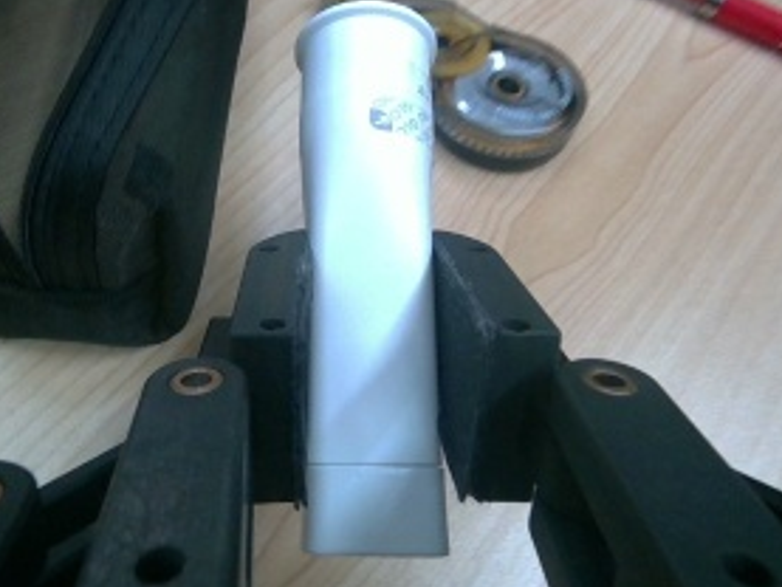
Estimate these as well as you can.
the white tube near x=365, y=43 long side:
3.7 in
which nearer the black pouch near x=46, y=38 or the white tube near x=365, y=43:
The white tube
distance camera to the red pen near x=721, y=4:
8.9 in
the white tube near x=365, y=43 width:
0.7 in
